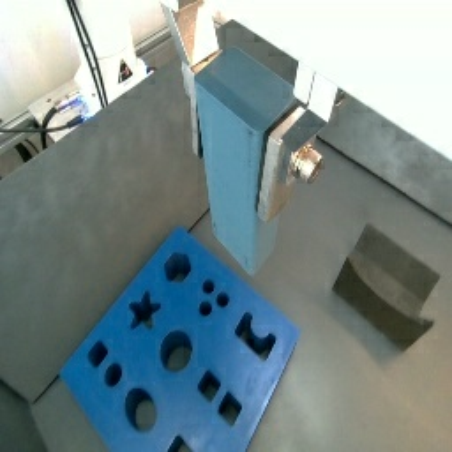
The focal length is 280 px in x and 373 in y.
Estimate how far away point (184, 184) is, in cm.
50.3
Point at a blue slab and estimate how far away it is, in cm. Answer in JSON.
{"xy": [237, 346], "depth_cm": 36.2}
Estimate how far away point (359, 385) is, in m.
0.382
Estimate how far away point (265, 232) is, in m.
0.172
